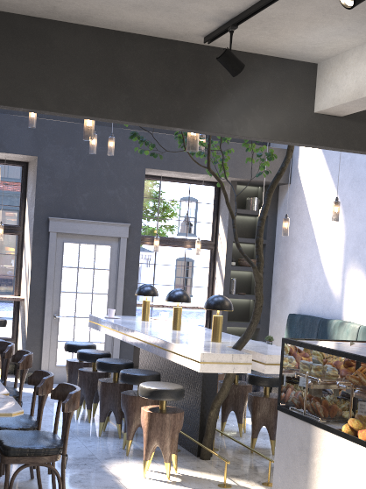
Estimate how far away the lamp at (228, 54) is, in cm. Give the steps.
Opposite edges: (229, 29), (239, 73)
Actual size ~ 23.8 cm
Size in the image = sqrt((239 - 229)**2 + (73 - 29)**2) = 45 px
Focal length ~ 780 px
Depth = focal length * actual size / size in the image = 780 * 23.8 / 45 = 412.5 cm
